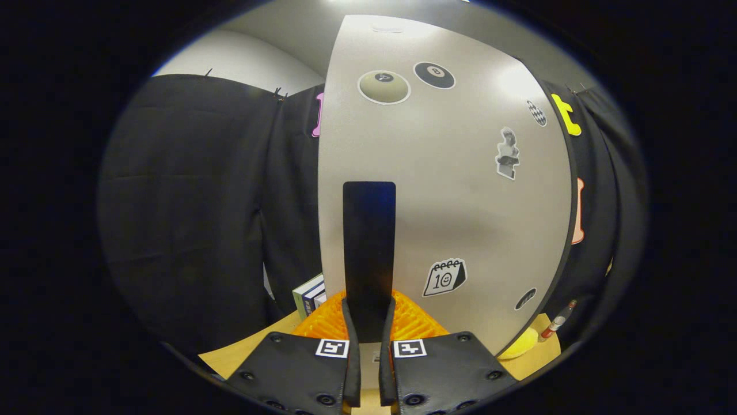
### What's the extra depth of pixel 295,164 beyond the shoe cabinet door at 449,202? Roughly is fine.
23 in

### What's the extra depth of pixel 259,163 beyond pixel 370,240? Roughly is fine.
24 in

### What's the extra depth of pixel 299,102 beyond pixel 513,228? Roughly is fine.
21 in

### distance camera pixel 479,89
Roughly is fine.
6 in

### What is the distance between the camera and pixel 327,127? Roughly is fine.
5 in

